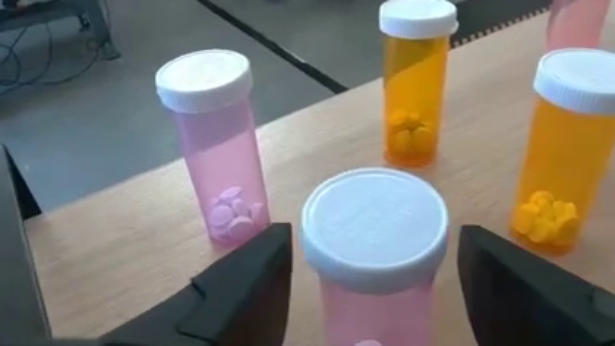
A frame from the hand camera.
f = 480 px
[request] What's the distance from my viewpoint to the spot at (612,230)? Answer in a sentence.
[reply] It's 152 mm away.
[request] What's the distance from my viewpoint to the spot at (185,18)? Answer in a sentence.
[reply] It's 3058 mm away.
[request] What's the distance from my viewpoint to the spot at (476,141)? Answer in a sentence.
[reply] It's 198 mm away.
